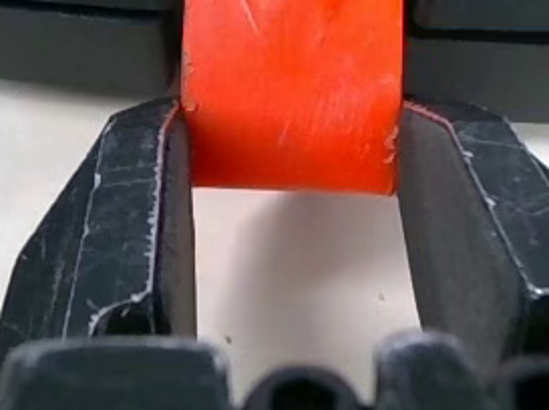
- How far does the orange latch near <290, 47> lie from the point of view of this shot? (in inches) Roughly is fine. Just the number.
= 4
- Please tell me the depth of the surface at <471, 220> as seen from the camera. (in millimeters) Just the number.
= 75
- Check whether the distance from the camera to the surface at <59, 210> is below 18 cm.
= yes
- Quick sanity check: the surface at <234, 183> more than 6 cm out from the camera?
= yes
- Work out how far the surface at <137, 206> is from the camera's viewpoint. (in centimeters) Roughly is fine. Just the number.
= 7
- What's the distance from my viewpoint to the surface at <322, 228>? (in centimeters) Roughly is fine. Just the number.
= 13
